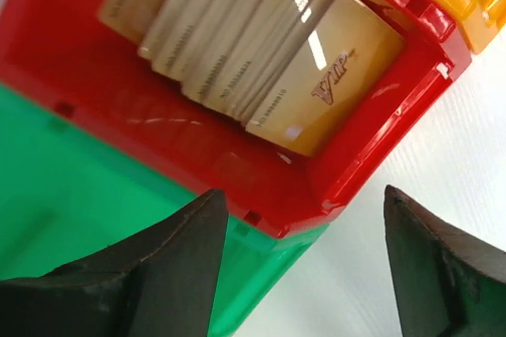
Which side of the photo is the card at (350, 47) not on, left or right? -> left
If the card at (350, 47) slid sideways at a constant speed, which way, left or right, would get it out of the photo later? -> left
